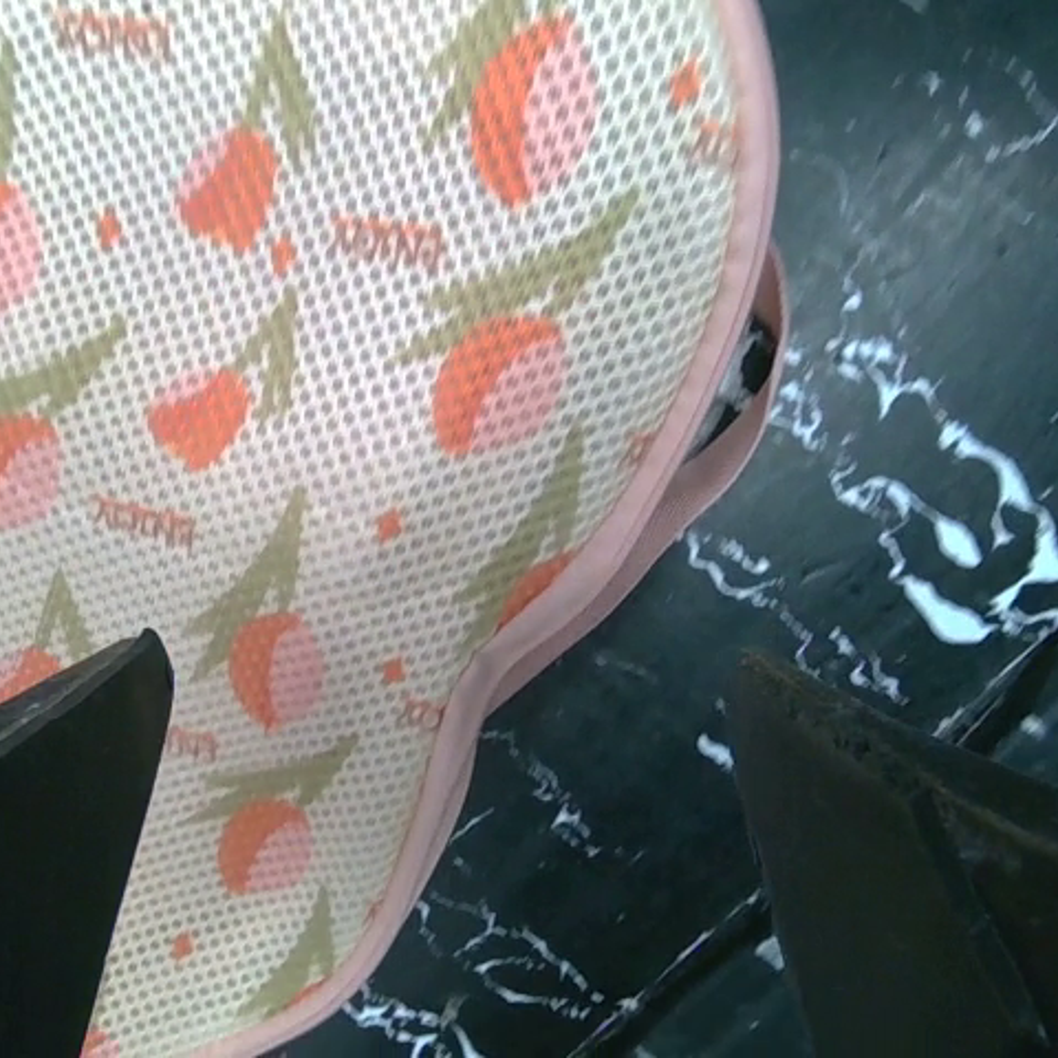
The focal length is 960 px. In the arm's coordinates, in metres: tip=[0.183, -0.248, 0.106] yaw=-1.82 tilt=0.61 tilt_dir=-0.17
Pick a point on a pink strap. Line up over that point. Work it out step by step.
Pink strap: pixel (708, 483)
Spot straight below the gripper: (457, 580)
Error right in the image ≈ 0.058 m
Error up in the image ≈ 0.008 m
Image right, in the arm's axes = (cos(yaw), sin(yaw)) = (cos(-1.82), sin(-1.82)) = (-0.247, -0.969)
Image up, in the arm's axes = (-sin(yaw), cos(yaw)) = (0.969, -0.247)
Move = error right * image right + error up * image up = 0.058 * (-0.247, -0.969) + 0.008 * (0.969, -0.247) = (-0.007, -0.058) m
Target = tip + move = (0.183, -0.248) + (-0.007, -0.058) = (0.176, -0.306) m
Distance to move = sqrt((-0.007)^2 + (-0.058)^2) = 0.058 m
Lined up before the move (within 0.02 m)? 0.058 >= 0.02, so no
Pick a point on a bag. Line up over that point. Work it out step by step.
Bag: pixel (318, 274)
Spot straight below the gripper: (457, 580)
Error right in the image ≈ -0.026 m
Error up in the image ≈ 0.058 m
Image right, in the arm's axes = (cos(yaw), sin(yaw)) = (cos(-1.82), sin(-1.82)) = (-0.247, -0.969)
Image up, in the arm's axes = (-sin(yaw), cos(yaw)) = (0.969, -0.247)
Move = error right * image right + error up * image up = -0.026 * (-0.247, -0.969) + 0.058 * (0.969, -0.247) = (0.063, 0.011) m
Target = tip + move = (0.183, -0.248) + (0.063, 0.011) = (0.246, -0.237) m
Distance to move = sqrt(0.063^2 + 0.011^2) = 0.064 m
Lined up before the move (within 0.02 m)? 0.064 >= 0.02, so no
